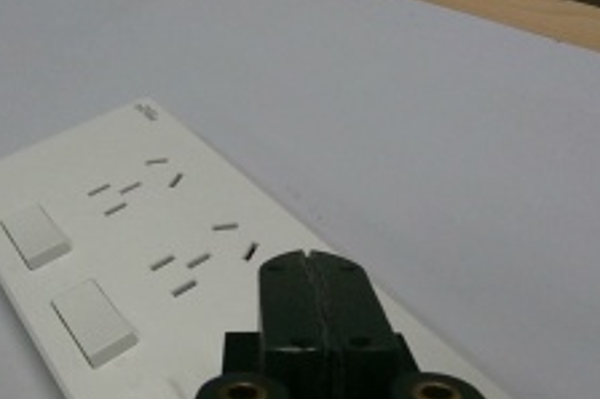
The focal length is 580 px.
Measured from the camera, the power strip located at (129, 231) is 18.3 centimetres away.
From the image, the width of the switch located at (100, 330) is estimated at 1.3 centimetres.
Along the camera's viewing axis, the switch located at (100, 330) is 15.6 centimetres out.
